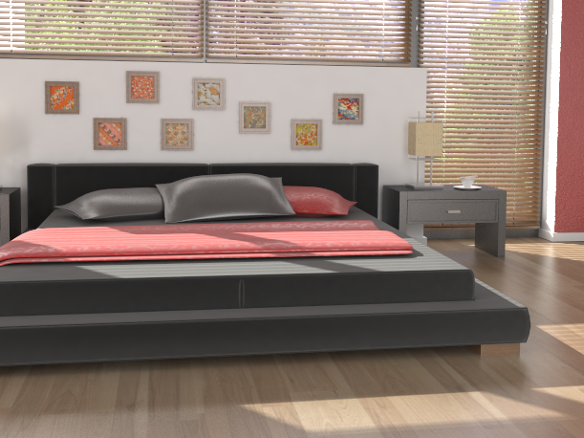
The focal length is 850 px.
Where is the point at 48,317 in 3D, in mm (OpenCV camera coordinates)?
(-865, 346, 3083)

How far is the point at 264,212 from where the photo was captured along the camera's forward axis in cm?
467

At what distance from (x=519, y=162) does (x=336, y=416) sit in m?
3.84

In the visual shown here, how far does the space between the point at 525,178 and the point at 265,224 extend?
260cm

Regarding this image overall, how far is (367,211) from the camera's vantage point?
5435 millimetres

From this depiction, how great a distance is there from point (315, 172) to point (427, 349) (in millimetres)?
2191

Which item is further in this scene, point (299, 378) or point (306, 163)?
point (306, 163)

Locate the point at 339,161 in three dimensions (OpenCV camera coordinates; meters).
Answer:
(0.31, -0.38, 5.55)

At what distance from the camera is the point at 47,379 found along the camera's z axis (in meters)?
2.99

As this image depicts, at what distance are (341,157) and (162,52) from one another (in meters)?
1.38

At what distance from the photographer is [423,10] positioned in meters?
5.78

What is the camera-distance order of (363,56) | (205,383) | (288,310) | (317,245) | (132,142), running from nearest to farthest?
(205,383) < (288,310) < (317,245) < (132,142) < (363,56)

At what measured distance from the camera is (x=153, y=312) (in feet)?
10.4

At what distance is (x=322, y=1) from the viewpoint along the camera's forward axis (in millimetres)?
5667

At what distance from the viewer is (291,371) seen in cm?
308

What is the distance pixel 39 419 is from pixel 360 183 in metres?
3.13

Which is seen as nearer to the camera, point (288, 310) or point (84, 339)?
point (84, 339)

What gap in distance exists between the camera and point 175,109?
5.35 metres

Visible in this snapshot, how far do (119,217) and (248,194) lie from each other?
702mm

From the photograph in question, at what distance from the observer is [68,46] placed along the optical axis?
5.47 metres

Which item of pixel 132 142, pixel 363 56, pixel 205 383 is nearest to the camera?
pixel 205 383

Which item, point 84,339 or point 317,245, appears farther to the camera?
point 317,245

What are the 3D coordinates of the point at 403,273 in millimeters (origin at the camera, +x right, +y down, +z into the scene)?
(437, 210, 3313)
